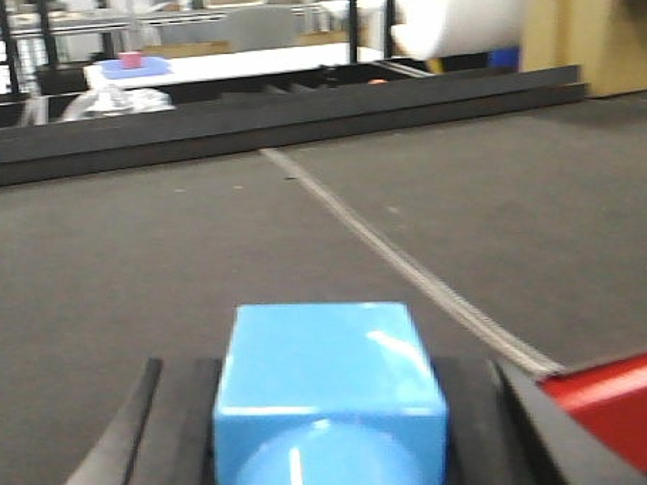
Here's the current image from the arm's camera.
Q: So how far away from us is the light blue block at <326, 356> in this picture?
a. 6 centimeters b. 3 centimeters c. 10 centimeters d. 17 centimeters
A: c.
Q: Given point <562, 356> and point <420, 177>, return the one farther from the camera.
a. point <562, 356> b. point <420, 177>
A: b.
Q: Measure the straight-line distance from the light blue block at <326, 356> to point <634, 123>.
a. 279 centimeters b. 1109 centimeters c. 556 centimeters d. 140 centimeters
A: d.
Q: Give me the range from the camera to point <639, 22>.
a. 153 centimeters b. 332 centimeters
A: a.
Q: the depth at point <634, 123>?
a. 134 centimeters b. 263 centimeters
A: a.
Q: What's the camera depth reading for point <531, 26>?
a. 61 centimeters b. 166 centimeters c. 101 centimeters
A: b.
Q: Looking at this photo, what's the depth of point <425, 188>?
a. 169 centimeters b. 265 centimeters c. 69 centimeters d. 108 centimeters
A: d.
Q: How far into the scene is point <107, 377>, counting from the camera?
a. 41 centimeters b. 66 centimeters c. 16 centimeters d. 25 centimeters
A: b.
